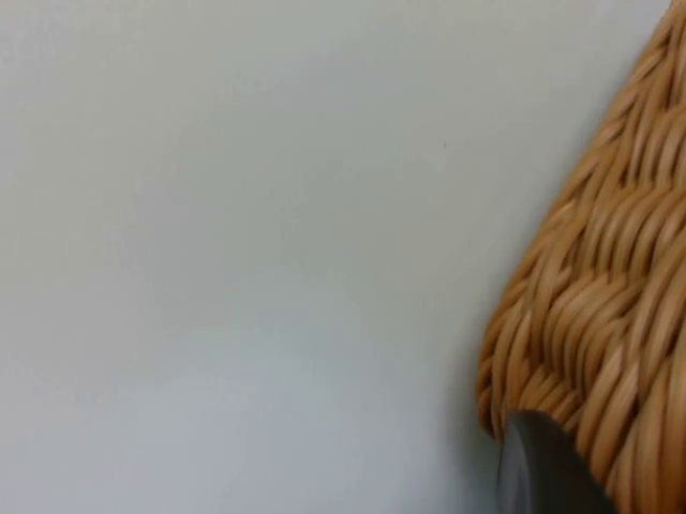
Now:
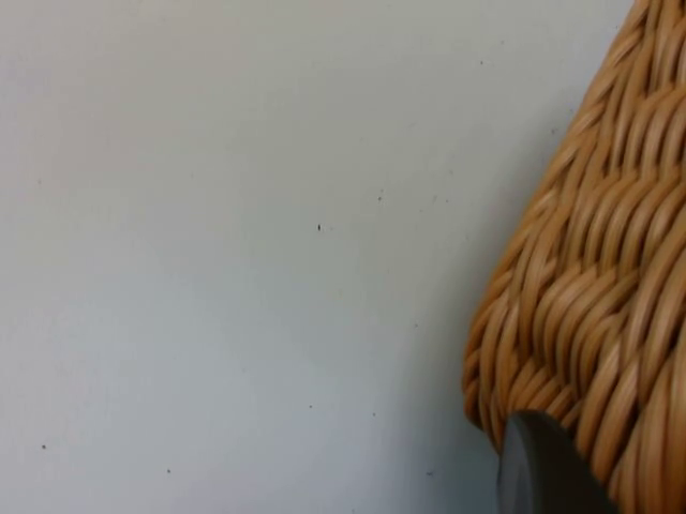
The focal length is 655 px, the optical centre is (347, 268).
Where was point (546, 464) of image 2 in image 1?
on the gripper
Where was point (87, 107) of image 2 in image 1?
[189, 270]
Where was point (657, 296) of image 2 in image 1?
moved
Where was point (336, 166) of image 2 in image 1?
[440, 325]
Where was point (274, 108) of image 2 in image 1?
[380, 266]
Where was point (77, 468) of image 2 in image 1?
out of view
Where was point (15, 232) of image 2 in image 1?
[101, 403]
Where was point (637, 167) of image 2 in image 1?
moved
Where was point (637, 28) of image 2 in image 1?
moved
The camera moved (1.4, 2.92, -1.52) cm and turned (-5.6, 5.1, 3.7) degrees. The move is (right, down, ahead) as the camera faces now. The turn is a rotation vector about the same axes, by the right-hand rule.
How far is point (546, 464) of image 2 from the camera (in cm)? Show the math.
Same point in image 1: it moves with the camera, so can't triangulate
Estimated depth ≈ 9.6 cm
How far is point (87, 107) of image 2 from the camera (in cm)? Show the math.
Same point in image 1: (189, 270)
Lens distortion: small
Corrected for the turn = (189, 270) rotated by (5.6, -5.1, -3.7) degrees = (123, 217)
Disparity in y = 217 - 107 = 110 px
Pixels from centre = 217 - 268 = -51 px
Depth = (focal length × move down - pixels from centre × move ahead) / disparity = (655 × 2.92 - (-51) × (-1.52)) / 110 = (1912.6 - 77.52) / 110 = 1835.08 / 110 = 16.7 cm
